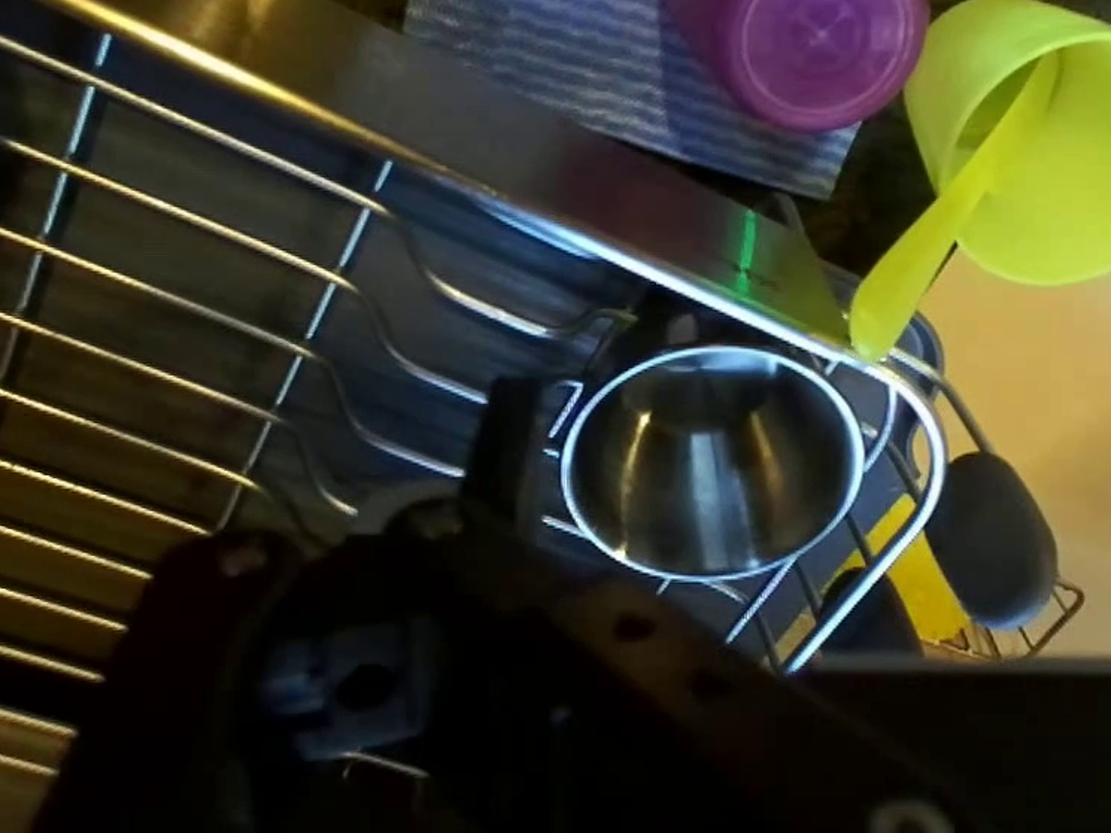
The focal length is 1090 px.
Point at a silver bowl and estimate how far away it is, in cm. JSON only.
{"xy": [712, 476], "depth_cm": 35.3}
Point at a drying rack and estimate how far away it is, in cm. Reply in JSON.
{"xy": [291, 43], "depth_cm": 27.1}
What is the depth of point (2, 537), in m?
0.41
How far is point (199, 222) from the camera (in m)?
0.35
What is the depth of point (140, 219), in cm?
35.3
